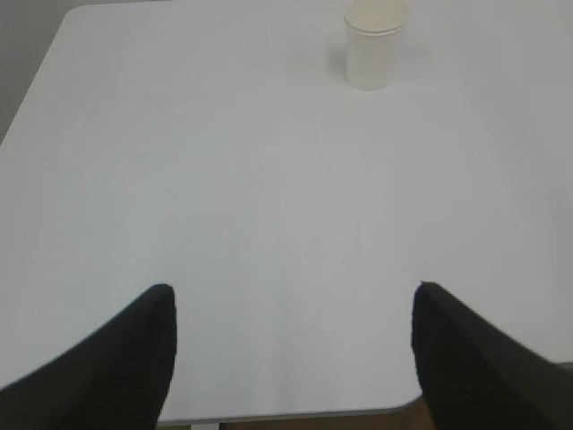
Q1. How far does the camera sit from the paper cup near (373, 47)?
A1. 0.479 m

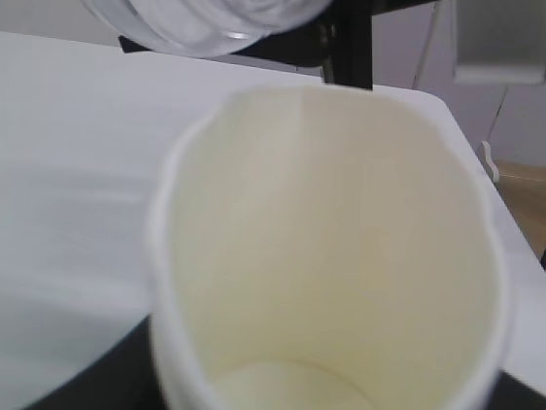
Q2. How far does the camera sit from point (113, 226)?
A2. 0.248 m

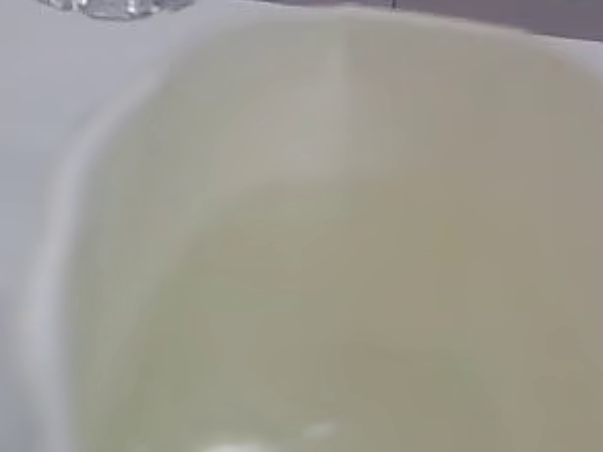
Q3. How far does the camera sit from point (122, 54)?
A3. 0.433 m

